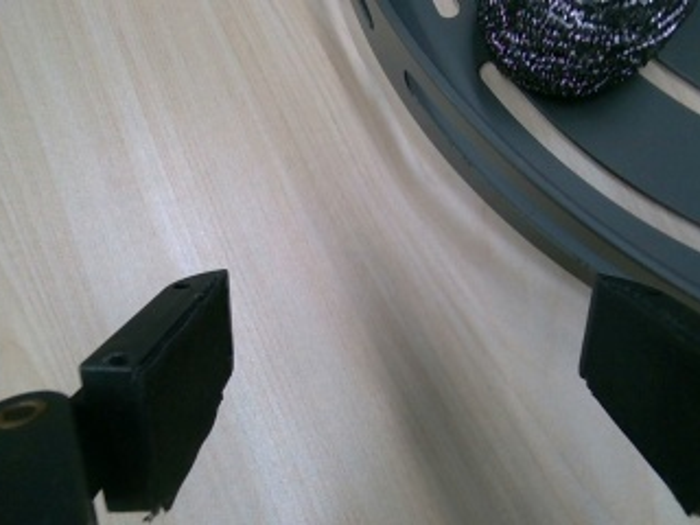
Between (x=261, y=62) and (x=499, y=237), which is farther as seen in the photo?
(x=261, y=62)

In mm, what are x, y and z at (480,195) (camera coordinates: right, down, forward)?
(43, -22, 156)

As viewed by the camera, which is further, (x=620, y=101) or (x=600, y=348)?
(x=620, y=101)

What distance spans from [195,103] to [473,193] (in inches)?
4.19

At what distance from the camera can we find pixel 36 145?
0.18 m

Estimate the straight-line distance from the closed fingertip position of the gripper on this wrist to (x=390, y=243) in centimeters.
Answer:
4.8

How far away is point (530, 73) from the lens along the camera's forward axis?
0.481 feet

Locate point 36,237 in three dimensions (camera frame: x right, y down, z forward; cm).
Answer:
(-11.6, -0.9, 17.8)

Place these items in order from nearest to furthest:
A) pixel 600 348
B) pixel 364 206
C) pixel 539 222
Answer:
pixel 600 348
pixel 539 222
pixel 364 206

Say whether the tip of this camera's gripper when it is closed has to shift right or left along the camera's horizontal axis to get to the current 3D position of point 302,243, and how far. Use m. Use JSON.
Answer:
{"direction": "left", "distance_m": 0.027}

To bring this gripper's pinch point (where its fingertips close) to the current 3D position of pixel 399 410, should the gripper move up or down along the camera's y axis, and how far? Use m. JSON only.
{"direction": "down", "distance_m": 0.040}

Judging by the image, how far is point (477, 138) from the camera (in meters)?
0.12

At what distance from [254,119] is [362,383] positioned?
101 millimetres

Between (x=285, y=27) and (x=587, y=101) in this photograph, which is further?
(x=285, y=27)

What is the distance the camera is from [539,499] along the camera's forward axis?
0.461ft

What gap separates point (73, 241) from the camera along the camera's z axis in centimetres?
17.5

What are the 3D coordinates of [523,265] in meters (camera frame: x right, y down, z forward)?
(0.056, 0.001, 0.152)

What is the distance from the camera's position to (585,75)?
13.8cm

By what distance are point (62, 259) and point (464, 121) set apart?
14.9 cm

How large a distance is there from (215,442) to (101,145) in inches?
4.60

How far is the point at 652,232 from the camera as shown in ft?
0.48

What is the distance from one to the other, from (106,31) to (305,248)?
0.394 feet

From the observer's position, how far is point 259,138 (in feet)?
0.56

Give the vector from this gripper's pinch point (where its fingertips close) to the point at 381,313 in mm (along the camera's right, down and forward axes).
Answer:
(-1, 10, 44)

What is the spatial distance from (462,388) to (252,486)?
74 mm

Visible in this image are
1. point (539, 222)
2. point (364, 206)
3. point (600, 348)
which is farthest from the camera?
point (364, 206)

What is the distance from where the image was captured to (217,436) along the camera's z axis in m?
0.16
